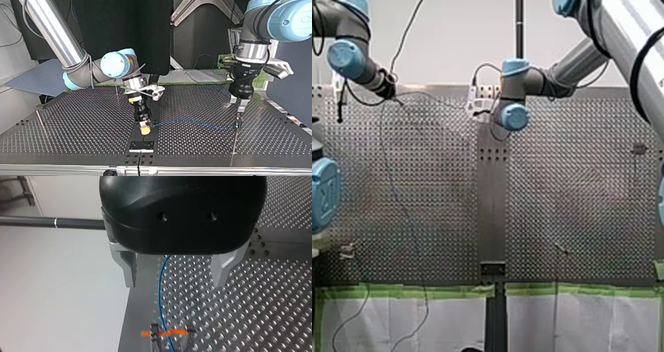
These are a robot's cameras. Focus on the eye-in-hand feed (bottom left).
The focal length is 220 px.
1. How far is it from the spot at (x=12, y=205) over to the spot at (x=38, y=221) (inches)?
About 70.6 in apart.
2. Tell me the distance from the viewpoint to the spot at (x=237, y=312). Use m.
Somewhere near 0.375 m.
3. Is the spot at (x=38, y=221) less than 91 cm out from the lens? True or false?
true
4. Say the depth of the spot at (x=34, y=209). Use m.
It's about 2.020 m away.
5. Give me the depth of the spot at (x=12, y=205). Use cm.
Around 205.9 cm.
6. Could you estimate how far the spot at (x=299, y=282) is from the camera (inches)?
The depth is 16.9 in.
